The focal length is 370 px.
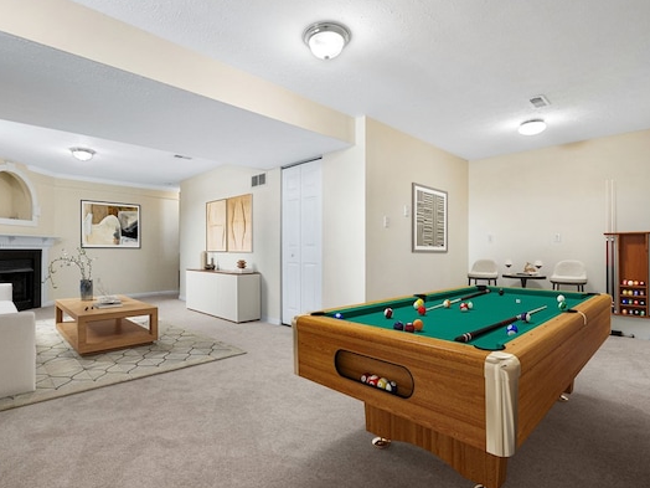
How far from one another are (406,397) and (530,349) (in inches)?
17.6

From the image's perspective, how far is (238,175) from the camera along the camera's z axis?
6.17 m

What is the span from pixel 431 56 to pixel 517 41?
0.60m

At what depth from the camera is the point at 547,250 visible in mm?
5288

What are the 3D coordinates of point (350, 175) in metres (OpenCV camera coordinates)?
(0.29, -0.79, 4.29)

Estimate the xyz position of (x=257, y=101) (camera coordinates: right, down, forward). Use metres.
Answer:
(-0.61, -1.28, 3.27)

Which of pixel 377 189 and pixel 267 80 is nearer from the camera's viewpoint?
pixel 267 80

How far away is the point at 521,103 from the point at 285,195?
3028mm

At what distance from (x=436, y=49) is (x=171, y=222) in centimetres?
756

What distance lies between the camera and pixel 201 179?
7.18m

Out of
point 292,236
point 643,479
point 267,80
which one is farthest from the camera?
point 292,236

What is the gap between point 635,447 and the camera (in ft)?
6.63

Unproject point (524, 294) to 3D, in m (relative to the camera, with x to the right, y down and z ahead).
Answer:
(1.55, 0.40, 2.93)

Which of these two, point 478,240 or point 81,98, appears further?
point 478,240

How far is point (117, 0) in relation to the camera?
221 cm

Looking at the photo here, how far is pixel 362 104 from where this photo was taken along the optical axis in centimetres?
383

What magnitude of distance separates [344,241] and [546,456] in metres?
2.81

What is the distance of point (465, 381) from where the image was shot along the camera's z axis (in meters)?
1.17

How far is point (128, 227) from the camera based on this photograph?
26.0ft

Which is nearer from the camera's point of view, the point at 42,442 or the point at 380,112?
the point at 42,442

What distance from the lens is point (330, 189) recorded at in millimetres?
4519

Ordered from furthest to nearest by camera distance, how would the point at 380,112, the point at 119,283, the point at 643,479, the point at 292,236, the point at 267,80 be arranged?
the point at 119,283, the point at 292,236, the point at 380,112, the point at 267,80, the point at 643,479

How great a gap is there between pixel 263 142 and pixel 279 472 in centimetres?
332
